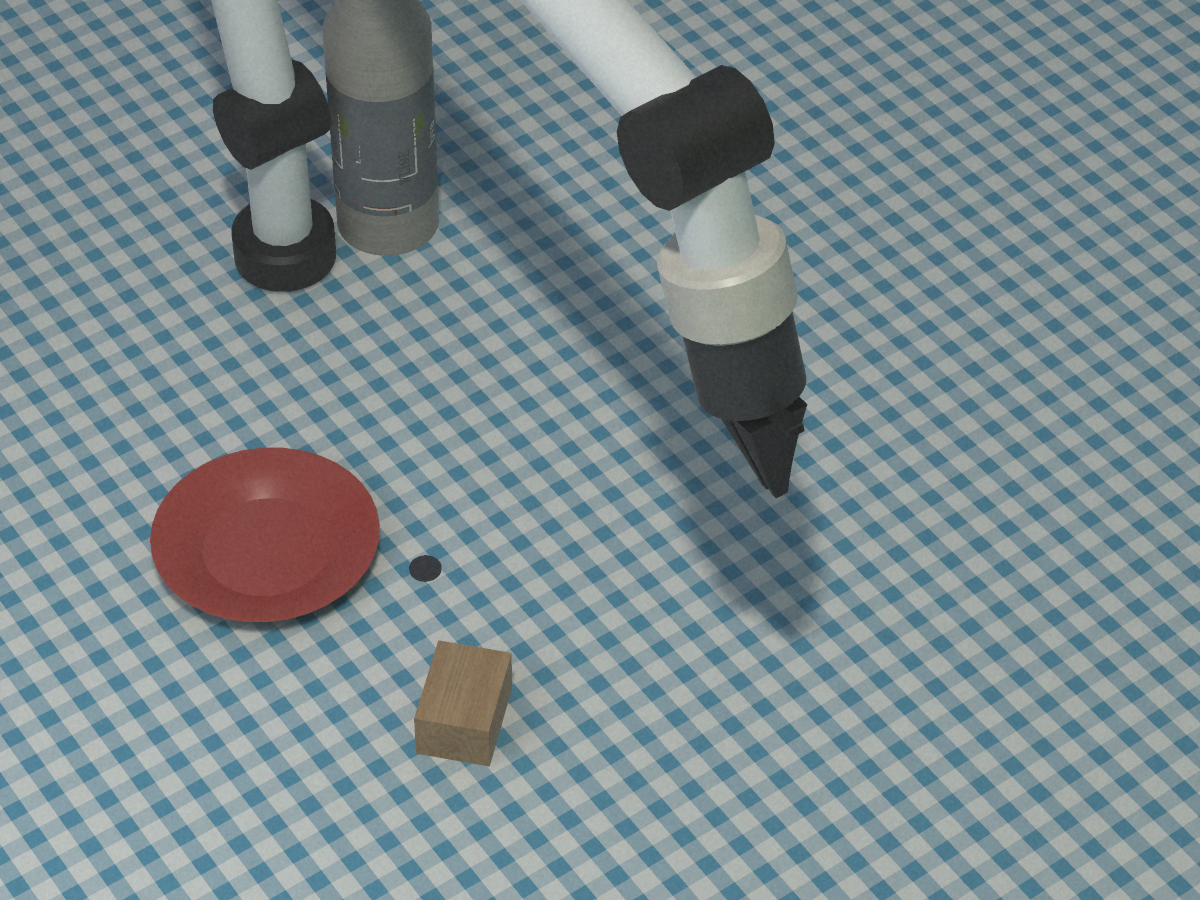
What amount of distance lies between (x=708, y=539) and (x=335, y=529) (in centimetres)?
25.1

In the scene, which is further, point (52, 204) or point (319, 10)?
point (319, 10)

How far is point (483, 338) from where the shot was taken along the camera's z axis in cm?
211.5

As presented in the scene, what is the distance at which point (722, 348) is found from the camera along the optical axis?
1.603 m

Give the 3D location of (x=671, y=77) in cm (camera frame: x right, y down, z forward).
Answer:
(3.8, -19.6, 155.1)

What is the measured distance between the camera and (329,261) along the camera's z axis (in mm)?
2146

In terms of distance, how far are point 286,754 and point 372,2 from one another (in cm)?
52.1

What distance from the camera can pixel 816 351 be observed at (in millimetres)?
2110

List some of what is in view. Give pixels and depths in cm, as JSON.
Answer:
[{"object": "plate", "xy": [264, 534], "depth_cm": 198.5}]

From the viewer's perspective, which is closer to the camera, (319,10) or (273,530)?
(273,530)

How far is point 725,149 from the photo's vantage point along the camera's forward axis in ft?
5.037

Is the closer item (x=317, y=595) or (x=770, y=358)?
(x=770, y=358)

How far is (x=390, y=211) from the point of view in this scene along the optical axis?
7.012ft

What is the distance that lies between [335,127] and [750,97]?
619mm

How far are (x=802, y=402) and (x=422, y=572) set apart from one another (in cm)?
41.2

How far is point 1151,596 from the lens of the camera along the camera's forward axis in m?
1.964

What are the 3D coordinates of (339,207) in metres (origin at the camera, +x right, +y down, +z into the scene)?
(-0.191, -0.178, 2.162)

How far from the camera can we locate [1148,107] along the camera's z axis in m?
2.289
